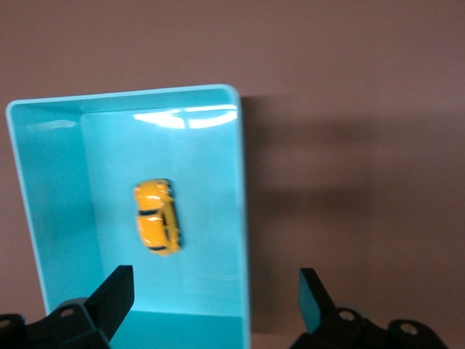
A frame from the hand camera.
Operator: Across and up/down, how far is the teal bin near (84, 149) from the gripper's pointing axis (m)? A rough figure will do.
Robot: You'd move 0.20 meters left and 0.08 meters up.
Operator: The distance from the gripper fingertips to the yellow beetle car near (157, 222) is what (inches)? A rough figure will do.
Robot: 8 inches, roughly.
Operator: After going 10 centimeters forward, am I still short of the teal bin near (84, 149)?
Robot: Yep.
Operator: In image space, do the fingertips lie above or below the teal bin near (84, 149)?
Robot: In the picture, the fingertips are below the teal bin near (84, 149).
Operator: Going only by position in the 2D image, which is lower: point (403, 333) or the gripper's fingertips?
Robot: In the 2D image, point (403, 333) appears lower than the gripper's fingertips.
